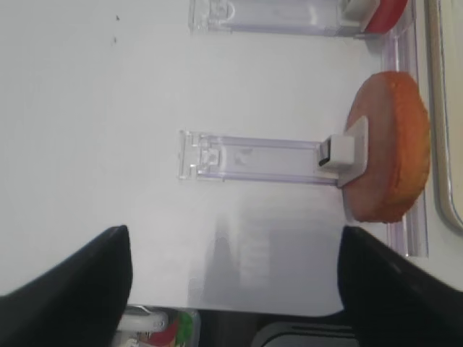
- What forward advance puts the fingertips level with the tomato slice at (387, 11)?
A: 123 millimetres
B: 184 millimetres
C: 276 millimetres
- B
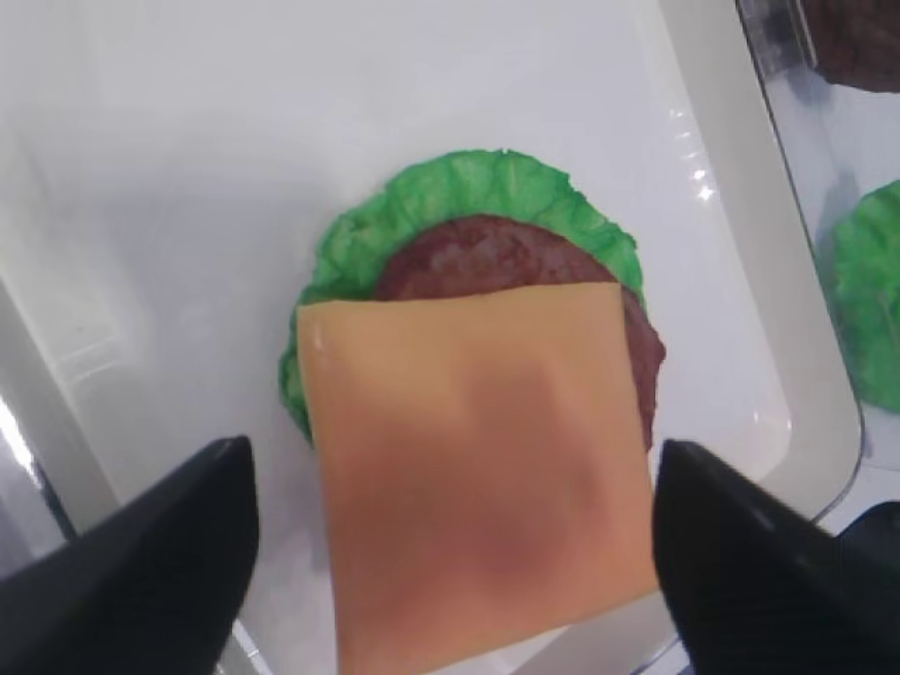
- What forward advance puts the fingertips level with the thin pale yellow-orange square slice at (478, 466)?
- 18 millimetres.
